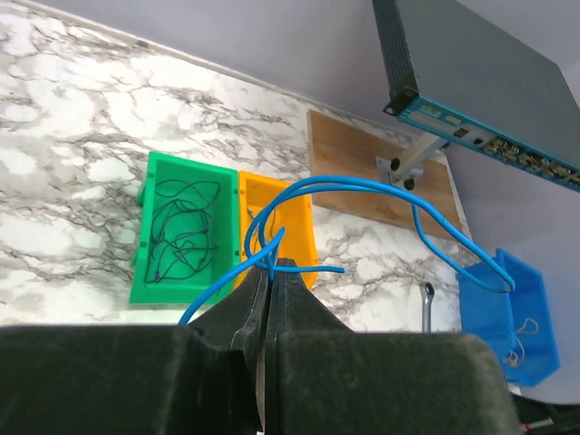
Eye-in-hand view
What distance separates the green plastic bin at column 182, row 292 from the camera in inches? No need to be exact. Tell me briefly.

17 in from the camera.

What's the depth to the spot at column 521, row 148 in inches? No need to be exact. Tell me briefly.

The spot at column 521, row 148 sits about 19 in away.

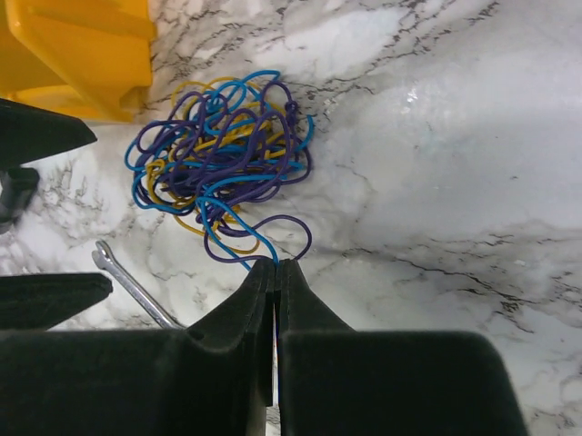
What distance separates the small steel wrench at column 132, row 286 from the camera in inches? No need to be exact. Tell me briefly.

11 in from the camera.

What's the depth to the yellow bin at column 82, row 55 in inches? No need to be exact. Tell me briefly.

The yellow bin at column 82, row 55 sits about 7 in away.

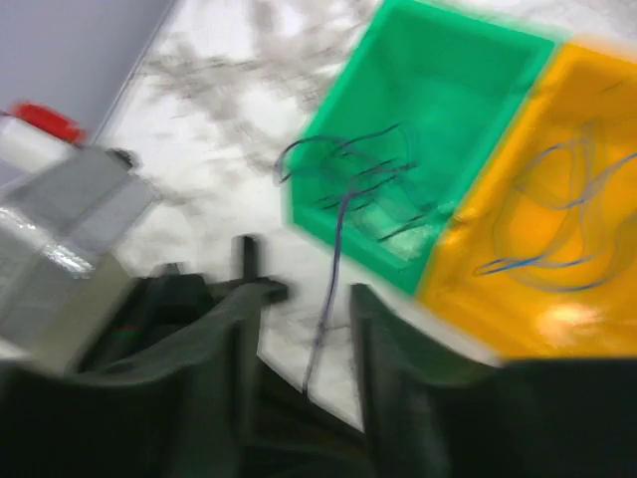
What distance separates the green bin at column 347, row 239 from the camera in inches? No need to be exact. Tell me briefly.

11 in from the camera.

What's the depth to the spot at column 324, row 270 in inches? No need to be exact. Tell me briefly.

The spot at column 324, row 270 sits about 13 in away.

